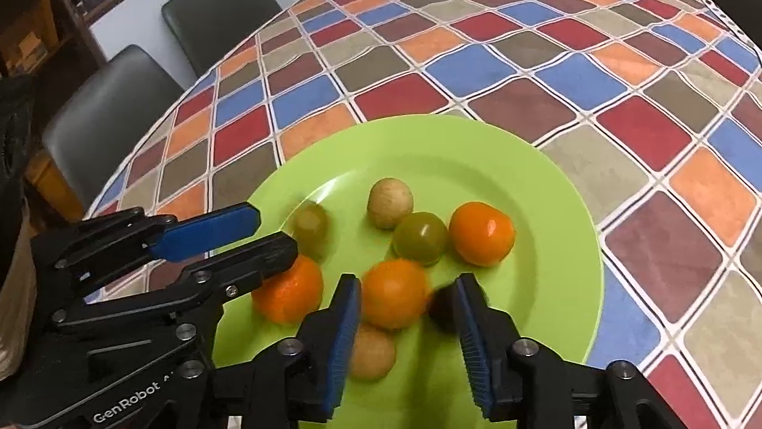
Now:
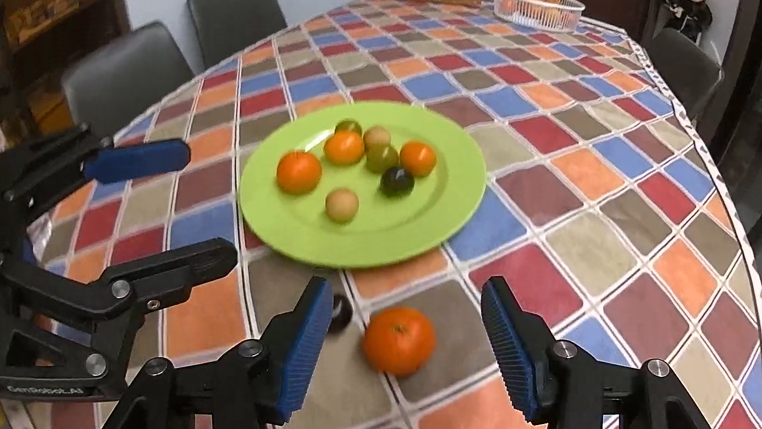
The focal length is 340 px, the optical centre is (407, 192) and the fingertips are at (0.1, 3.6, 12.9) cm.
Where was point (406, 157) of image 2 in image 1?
[464, 234]
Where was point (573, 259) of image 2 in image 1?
[715, 368]
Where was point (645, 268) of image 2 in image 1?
out of view
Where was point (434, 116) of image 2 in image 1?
[488, 130]
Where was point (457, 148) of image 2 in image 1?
[540, 191]
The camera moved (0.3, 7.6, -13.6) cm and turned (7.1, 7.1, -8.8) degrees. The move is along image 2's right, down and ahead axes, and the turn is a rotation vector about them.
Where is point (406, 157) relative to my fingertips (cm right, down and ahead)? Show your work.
In image 1: (464, 234)
Lens distortion: small
Corrected for the turn = (464, 234) rotated by (-7.1, -7.1, 8.8) degrees = (412, 282)
Disparity in y = 282 - 157 = 125 px
Pixels from centre = 282 - 192 = 90 px
Depth = (focal length × move down - pixels from centre × move ahead) / disparity = (340 × 7.6 - 90 × (-13.6)) / 125 = (2584 - (-1224)) / 125 = 3808 / 125 = 30.5 cm
Right of the camera = (x - centre x) × depth / focal length = (406 - 407) × 30.5 / 340 = -0.1 cm
Down from the camera = (y - centre y) × depth / focal length = (157 - 192) × 30.5 / 340 = -3.1 cm
Offset = (right, down, depth) - fingertips = (-0.1, -3.1, 30.5) - (0.1, 3.6, 12.9) = (-0.2, -6.7, 17.6) cm
Between the fingers? no
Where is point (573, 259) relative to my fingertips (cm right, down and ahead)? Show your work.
In image 1: (715, 368)
Lens distortion: too large to triangulate
Depth by eye ≈ 24.5 cm
Right of the camera ≈ 13.3 cm
Down from the camera ≈ 5.4 cm
Offset = (right, down, depth) - fingertips = (13.3, 5.4, 24.5) - (0.1, 3.6, 12.9) = (13.2, 1.8, 11.6) cm
Between the fingers? no
